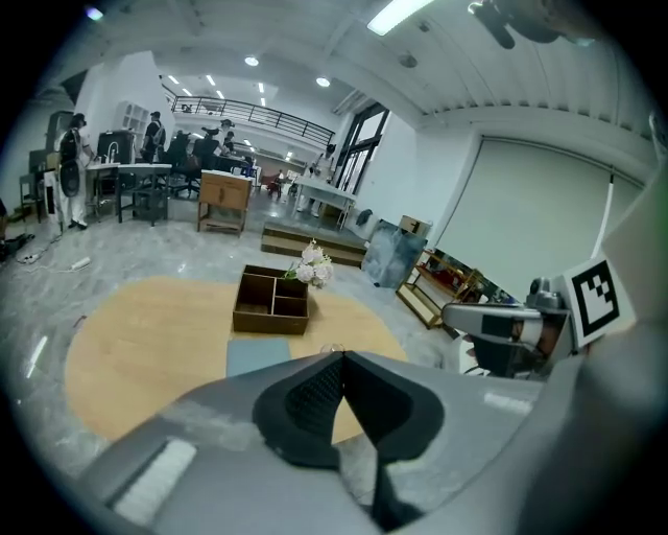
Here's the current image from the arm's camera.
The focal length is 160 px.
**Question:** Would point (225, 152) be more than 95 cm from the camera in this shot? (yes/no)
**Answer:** Yes.

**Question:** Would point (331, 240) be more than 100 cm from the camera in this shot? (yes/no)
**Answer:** Yes.

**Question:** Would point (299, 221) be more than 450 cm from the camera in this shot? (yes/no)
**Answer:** No.

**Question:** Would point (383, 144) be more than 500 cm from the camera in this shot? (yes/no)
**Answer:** No.

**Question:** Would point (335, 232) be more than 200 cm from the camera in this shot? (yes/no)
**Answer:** Yes.

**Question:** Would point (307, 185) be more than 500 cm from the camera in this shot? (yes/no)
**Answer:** No.

